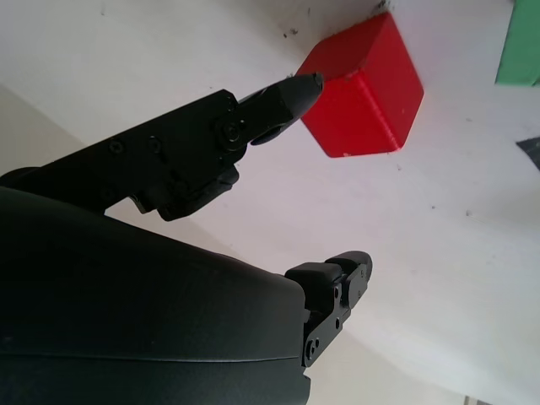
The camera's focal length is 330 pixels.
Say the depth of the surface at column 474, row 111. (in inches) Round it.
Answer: 7 in
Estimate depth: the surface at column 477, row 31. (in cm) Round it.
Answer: 15 cm
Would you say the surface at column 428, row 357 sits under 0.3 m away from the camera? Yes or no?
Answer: no
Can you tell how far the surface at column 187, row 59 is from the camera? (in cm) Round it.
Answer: 26 cm
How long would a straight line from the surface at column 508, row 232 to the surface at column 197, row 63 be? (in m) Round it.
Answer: 0.27 m
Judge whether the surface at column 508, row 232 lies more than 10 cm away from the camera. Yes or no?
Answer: yes
